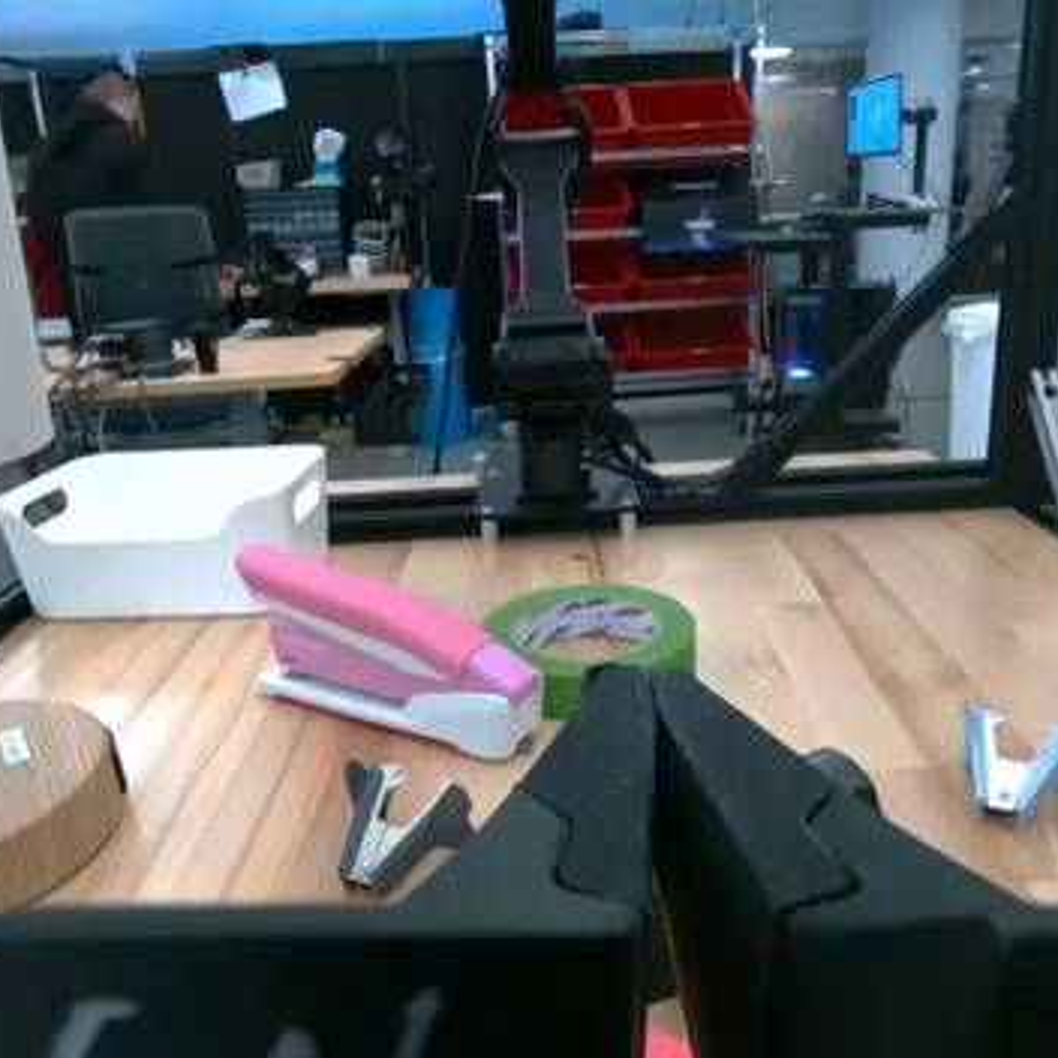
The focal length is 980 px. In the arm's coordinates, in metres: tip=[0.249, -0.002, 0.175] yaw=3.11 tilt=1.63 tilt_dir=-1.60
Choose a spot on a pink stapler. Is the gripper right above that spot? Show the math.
Pink stapler: at (386, 659)
Going straight down, the gripper lands: below the picture
Error right in the picture ≈ -0.104 m
Error up in the picture ≈ 0.339 m
Picture right, in the arm's axes = (cos(yaw), sin(yaw)) = (cos(3.11), sin(3.11)) = (-1.000, 0.032)
Picture up, in the arm's axes = (-sin(yaw), cos(yaw)) = (-0.032, -1.000)
Move = error right × picture right + error up × picture up = -0.104 × (-1.000, 0.032) + 0.339 × (-0.032, -1.000) = (0.093, -0.342) m
New position = tip + move = (0.249, -0.002) + (0.093, -0.342) = (0.342, -0.344) m
Distance to move = √(0.093² + (-0.342)²) = 0.354 m
Lined up (within 0.02 m)? 0.354 ≥ 0.02, so no
